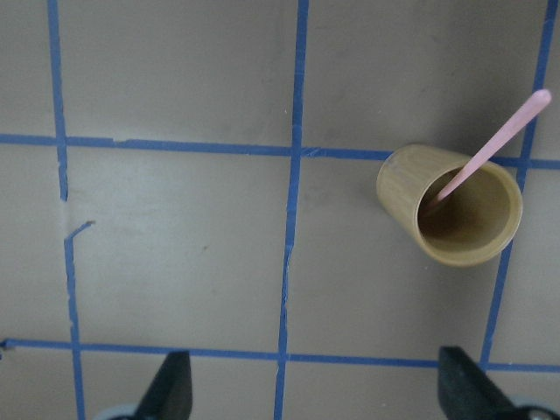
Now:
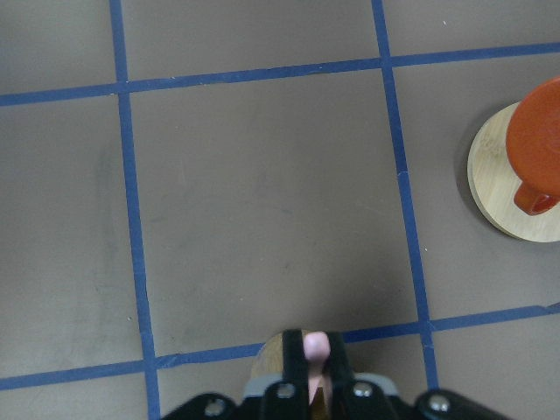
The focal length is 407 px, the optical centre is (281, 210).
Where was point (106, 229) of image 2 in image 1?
[276, 29]
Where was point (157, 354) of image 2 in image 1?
[302, 145]
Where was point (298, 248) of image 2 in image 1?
[438, 75]
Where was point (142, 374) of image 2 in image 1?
[289, 157]
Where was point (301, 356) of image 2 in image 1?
on the gripper
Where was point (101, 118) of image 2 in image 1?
out of view
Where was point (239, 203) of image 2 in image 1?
[396, 24]
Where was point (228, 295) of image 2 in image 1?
[370, 106]
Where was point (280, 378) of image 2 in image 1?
on the gripper
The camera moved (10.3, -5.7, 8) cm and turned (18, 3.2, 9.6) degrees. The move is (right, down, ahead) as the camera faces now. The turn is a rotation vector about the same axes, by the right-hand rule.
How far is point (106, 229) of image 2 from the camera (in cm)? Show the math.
In image 1: (276, 29)
Lens distortion: small
Without the rotation = (276, 29) rotated by (-18, -3.2, -9.6) degrees = (237, 171)
Parallax in x = 237 - 106 = 131 px
Pixels from centre = 237 - 281 = -44 px
Depth = (focal length × move right - pixels from centre × move ahead) / parallax = (407 × 10.3 - (-44) × 8) / 131 = (4192.1 - (-352)) / 131 = 4544.1 / 131 = 34.7 cm
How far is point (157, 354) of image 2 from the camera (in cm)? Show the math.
In image 1: (302, 145)
Lens distortion: small
Without the rotation = (302, 145) rotated by (-18, -3.2, -9.6) degrees = (279, 273)
Parallax in x = 279 - 157 = 122 px
Pixels from centre = 279 - 281 = -2 px
Depth = (focal length × move right - pixels from centre × move ahead) / parallax = (407 × 10.3 - (-2) × 8) / 122 = (4192.1 - (-16)) / 122 = 4208.1 / 122 = 34.5 cm
